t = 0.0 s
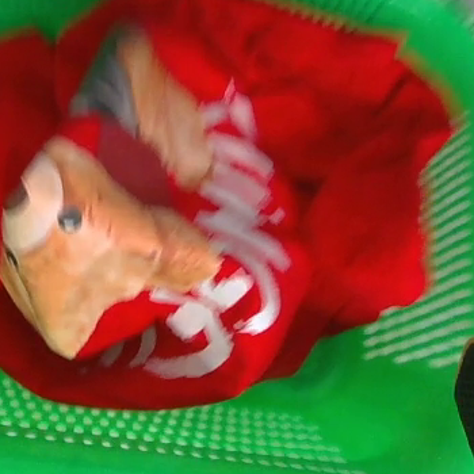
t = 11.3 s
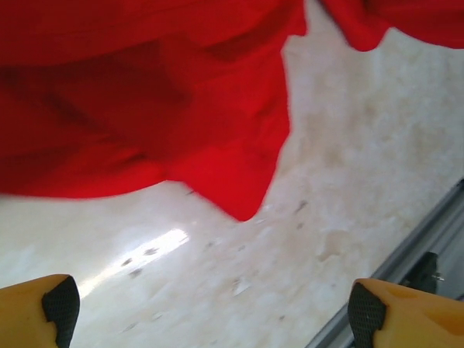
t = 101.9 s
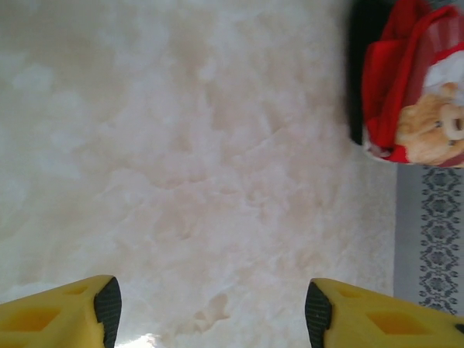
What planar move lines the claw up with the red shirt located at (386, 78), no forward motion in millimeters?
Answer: 235 mm right, 17 mm up.
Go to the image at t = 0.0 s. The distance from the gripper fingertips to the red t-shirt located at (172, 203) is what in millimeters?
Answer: 125 mm.
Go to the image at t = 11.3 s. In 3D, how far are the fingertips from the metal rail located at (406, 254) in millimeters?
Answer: 383 mm.
